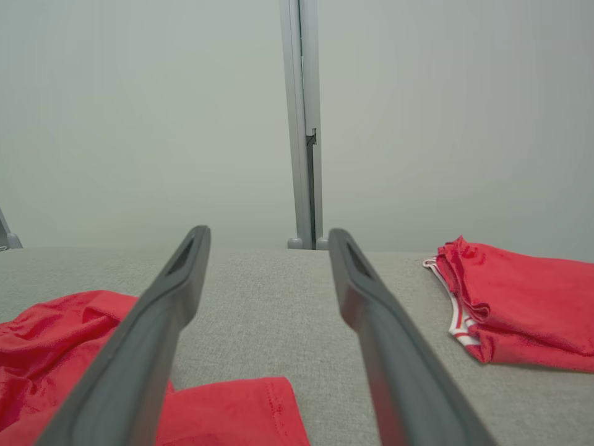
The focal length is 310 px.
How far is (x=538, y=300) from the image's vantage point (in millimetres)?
289

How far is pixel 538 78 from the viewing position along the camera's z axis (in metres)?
0.56

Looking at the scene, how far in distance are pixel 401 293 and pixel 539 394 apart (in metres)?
0.14

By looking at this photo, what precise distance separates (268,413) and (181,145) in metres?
0.66

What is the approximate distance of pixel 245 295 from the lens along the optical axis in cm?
34.1

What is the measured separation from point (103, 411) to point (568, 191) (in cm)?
82.6

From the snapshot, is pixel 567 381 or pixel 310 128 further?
pixel 310 128

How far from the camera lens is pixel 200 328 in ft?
0.96

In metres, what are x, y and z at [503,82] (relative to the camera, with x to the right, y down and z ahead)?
(0.378, -0.258, 0.571)

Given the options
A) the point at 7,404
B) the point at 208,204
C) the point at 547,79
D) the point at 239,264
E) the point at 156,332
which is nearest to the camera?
the point at 156,332

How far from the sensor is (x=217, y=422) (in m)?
0.17

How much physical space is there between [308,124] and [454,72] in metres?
0.29

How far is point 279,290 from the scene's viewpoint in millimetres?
349

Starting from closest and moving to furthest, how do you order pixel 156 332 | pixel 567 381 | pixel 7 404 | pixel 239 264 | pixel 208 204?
pixel 156 332, pixel 7 404, pixel 567 381, pixel 239 264, pixel 208 204

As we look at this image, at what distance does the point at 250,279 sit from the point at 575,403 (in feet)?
1.01

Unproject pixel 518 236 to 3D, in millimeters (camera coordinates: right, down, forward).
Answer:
(478, 30, 684)

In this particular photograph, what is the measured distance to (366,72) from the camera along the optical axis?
0.59 meters

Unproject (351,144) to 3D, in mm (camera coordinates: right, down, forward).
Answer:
(114, -169, 657)

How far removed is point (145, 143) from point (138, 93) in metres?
0.12

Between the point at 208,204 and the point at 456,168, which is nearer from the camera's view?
the point at 456,168

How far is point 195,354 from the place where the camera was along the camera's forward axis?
10.40 inches

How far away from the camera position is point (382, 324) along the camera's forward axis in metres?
0.07

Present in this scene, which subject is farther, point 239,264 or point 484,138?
point 484,138
